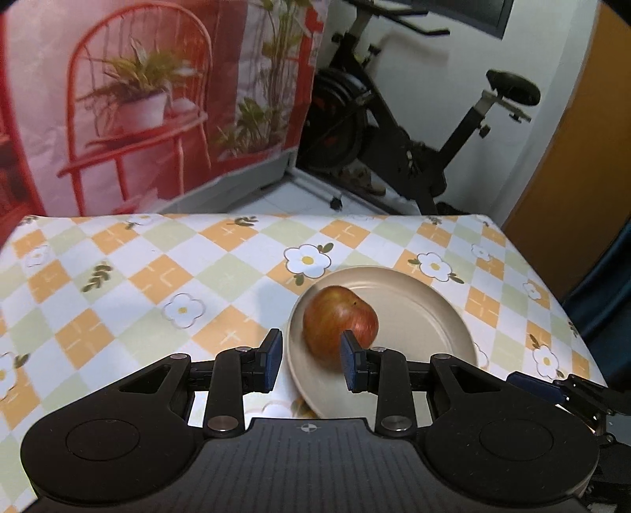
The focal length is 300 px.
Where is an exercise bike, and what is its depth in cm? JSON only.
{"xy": [394, 151], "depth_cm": 110.6}
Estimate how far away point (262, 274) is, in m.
0.327
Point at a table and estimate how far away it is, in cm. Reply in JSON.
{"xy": [158, 276], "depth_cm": 29.6}
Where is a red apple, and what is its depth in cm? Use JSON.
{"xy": [335, 320], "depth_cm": 23.5}
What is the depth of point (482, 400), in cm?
6.2
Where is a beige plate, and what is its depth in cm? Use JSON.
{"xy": [418, 316], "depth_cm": 31.2}
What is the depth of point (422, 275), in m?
0.372
